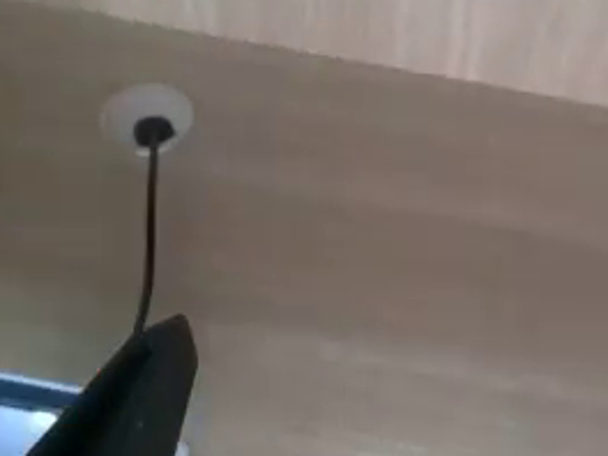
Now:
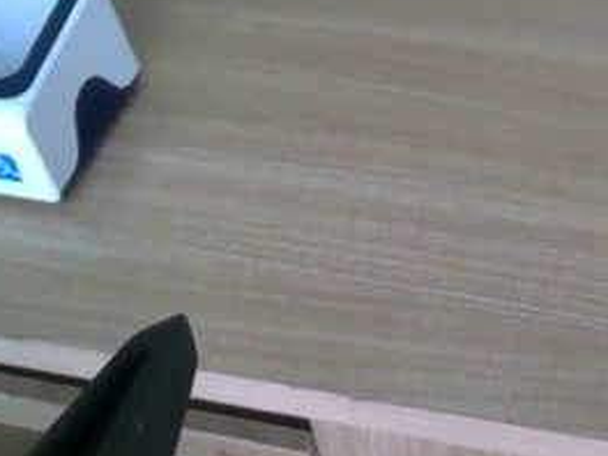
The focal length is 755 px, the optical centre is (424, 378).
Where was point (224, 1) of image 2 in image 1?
[279, 317]
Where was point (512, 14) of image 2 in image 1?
[602, 343]
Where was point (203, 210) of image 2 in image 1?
out of view
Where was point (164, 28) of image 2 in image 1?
[213, 364]
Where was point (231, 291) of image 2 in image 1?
out of view
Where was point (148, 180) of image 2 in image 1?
out of view
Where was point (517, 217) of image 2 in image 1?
out of view
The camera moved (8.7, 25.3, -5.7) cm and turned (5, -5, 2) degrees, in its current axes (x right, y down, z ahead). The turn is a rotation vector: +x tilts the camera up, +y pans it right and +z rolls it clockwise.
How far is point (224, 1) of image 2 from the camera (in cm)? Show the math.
Match in image 1: (279, 317)
Lens distortion: small
With the camera's turn undone = (279, 317) rotated by (-5, 5, -2) degrees = (346, 387)
Disparity in y = 387 - 1 = 386 px
Pixels from centre = 387 - 378 = 9 px
Depth = (focal length · move down - pixels from centre · move ahead) / disparity = (755 · 25.3 - 9 · (-5.7)) / 386 = (19101.5 - (-51.3)) / 386 = 19152.8 / 386 = 49.6 cm
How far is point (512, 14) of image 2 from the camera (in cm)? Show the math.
Match in image 1: (602, 343)
Lens distortion: small
With the camera's turn undone = (602, 343) rotated by (-5, 5, -2) degrees = (673, 401)
Disparity in y = 401 - 14 = 387 px
Pixels from centre = 401 - 378 = 23 px
Depth = (focal length · move down - pixels from centre · move ahead) / disparity = (755 · 25.3 - 23 · (-5.7)) / 387 = (19101.5 - (-131.1)) / 387 = 19232.6 / 387 = 49.7 cm
